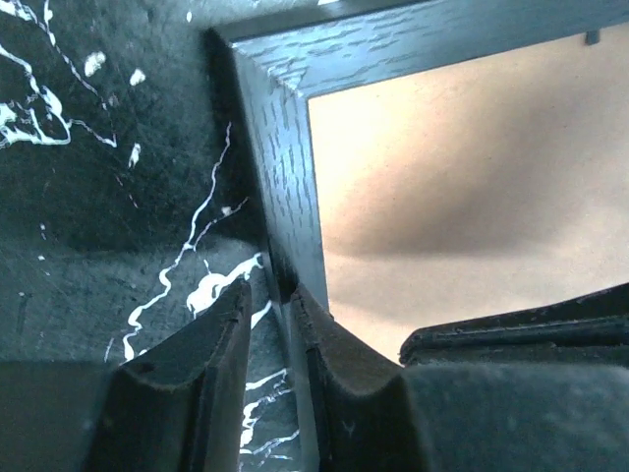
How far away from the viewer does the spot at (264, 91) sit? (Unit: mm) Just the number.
112
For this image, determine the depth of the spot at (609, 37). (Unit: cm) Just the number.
15.5
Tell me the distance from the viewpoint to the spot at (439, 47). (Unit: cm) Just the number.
12.3
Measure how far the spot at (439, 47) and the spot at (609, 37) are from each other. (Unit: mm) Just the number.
75
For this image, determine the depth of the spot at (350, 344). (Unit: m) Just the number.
0.091
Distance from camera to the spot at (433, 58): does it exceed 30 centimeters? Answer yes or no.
No
